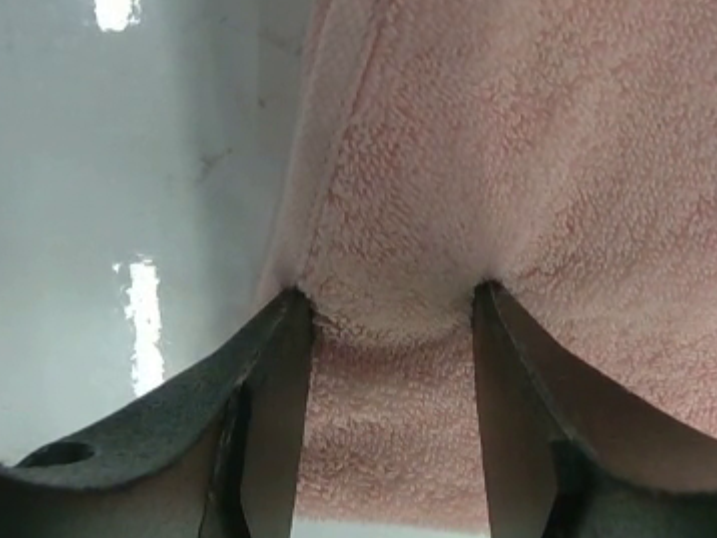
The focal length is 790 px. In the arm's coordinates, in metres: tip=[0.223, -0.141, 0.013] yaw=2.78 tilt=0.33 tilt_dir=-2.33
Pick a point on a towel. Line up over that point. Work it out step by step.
Towel: at (667, 45)
Going straight down, the gripper lands at: (387, 305)
Error right in the image ~ 0.044 m
Error up in the image ~ 0.052 m
Image right, in the arm's axes = (cos(yaw), sin(yaw)) = (cos(2.78), sin(2.78)) = (-0.935, 0.354)
Image up, in the arm's axes = (-sin(yaw), cos(yaw)) = (-0.354, -0.935)
Move = error right * image right + error up * image up = 0.044 * (-0.935, 0.354) + 0.052 * (-0.354, -0.935) = (-0.060, -0.033) m
New position = tip + move = (0.223, -0.141) + (-0.060, -0.033) = (0.163, -0.174) m
Length of the move = sqrt((-0.060)**2 + (-0.033)**2) = 0.068 m
Lined up already (within 0.02 m)? 0.068 >= 0.02, so no
